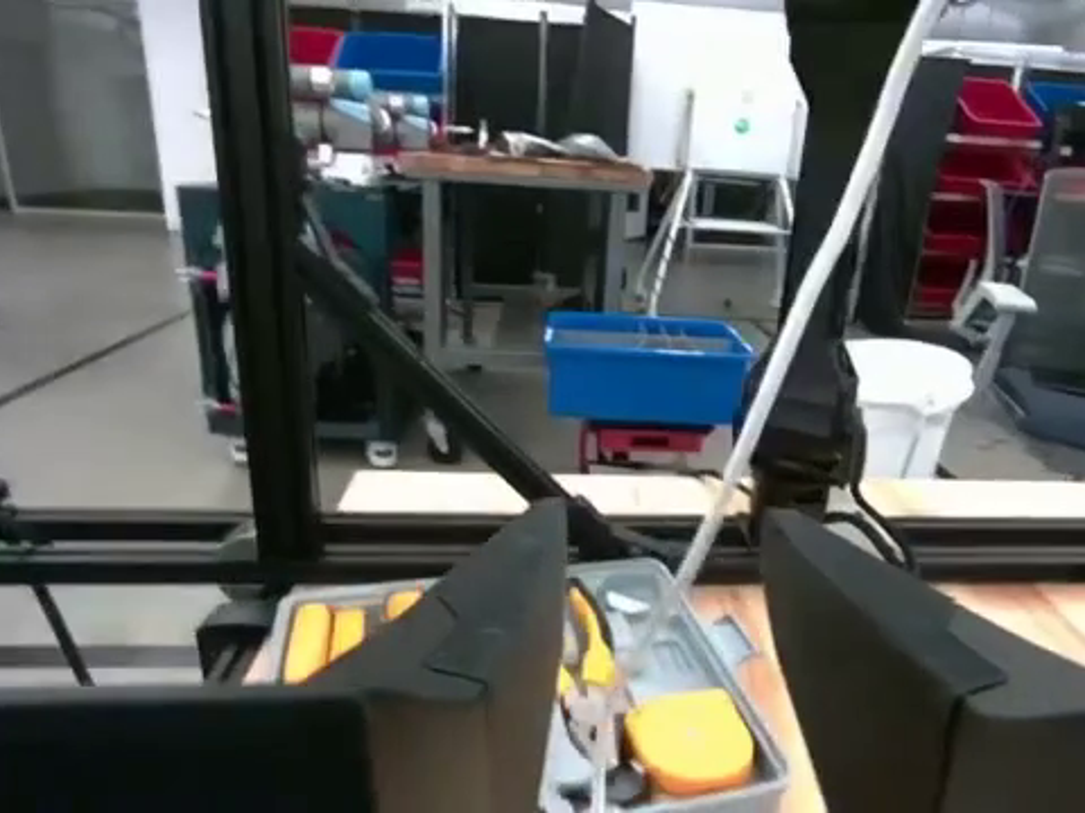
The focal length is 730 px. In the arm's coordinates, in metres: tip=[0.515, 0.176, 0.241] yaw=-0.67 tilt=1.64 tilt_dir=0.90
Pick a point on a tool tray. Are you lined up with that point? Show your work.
Tool tray: pixel (715, 669)
Going straight down, the gripper lands: below the image
Offset right in the image ≈ 0.055 m
Offset up in the image ≈ 0.250 m
Image right, in the arm's axes = (cos(yaw), sin(yaw)) = (cos(-0.67), sin(-0.67)) = (0.784, -0.621)
Image up, in the arm's axes = (-sin(yaw), cos(yaw)) = (0.621, 0.784)
Move = offset right · image right + offset up · image up = 0.055 · (0.784, -0.621) + 0.250 · (0.621, 0.784) = (0.198, 0.162) m
New position = tip + move = (0.515, 0.176) + (0.198, 0.162) = (0.713, 0.338) m
Distance to move = √(0.198² + 0.162²) = 0.256 m
Lined up (within 0.02 m)? 0.256 ≥ 0.02, so no
